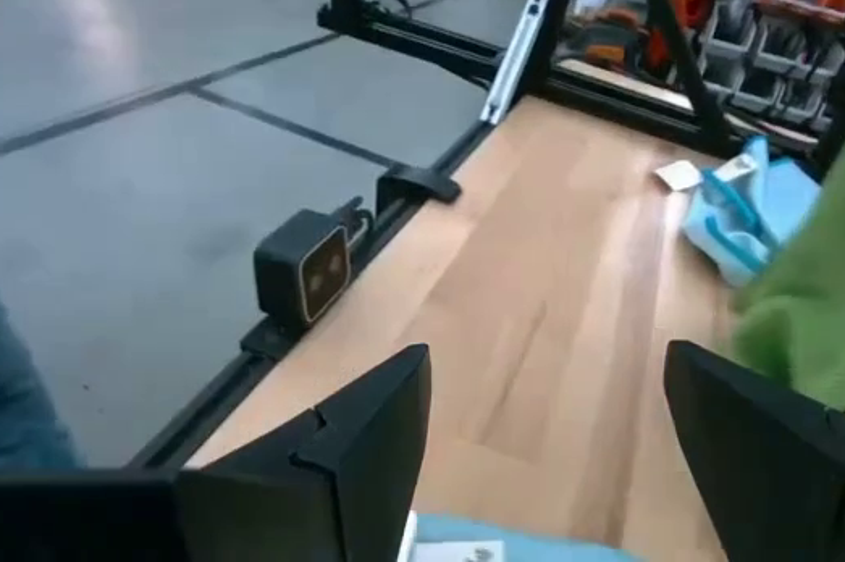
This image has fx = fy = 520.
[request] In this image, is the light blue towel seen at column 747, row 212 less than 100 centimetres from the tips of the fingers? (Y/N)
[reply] Y
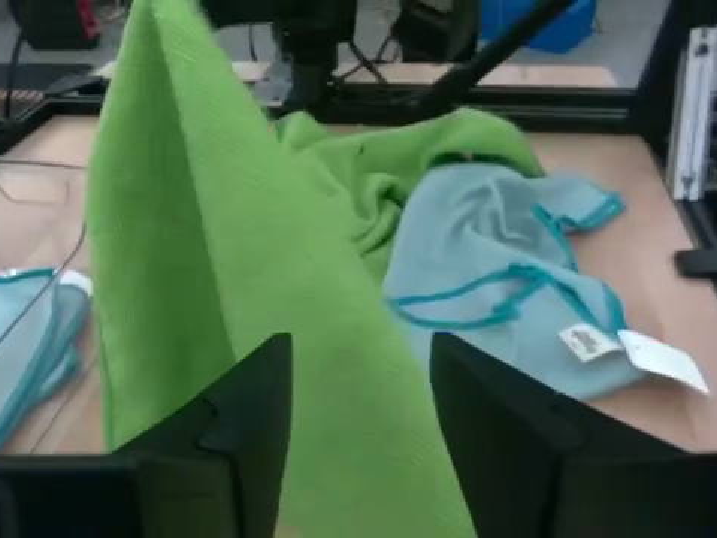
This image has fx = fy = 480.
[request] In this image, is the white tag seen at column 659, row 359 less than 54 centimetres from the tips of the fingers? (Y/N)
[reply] Y
